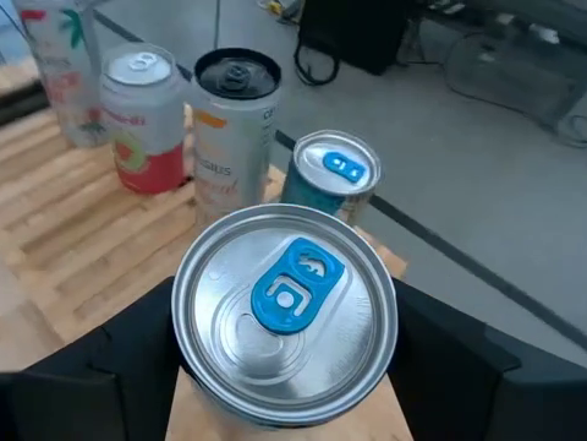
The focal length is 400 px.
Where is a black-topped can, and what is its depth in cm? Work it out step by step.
Location: (237, 79)
Edge pixels: (195, 135), (273, 135)
Size in the image = 273 - 195 = 78 px
Actual size ≈ 5.1 cm
Distance from the camera = focal length × actual size / size in the image = 400 × 5.1 / 78 = 26.2 cm
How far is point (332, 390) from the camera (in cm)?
8.0
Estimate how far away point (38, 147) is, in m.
0.407
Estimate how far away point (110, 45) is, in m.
2.381
